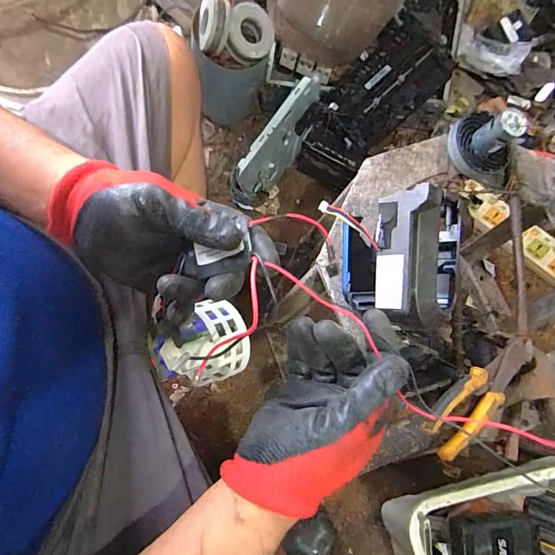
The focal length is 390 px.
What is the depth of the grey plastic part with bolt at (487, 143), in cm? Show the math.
Edge pixels: (448, 132), (526, 132)
Actual size ~ 10.1 cm
Size in pixels = 526 - 448 = 78 px
Depth = focal length * actual size / size in pixels = 390 * 10.1 / 78 = 50.5 cm
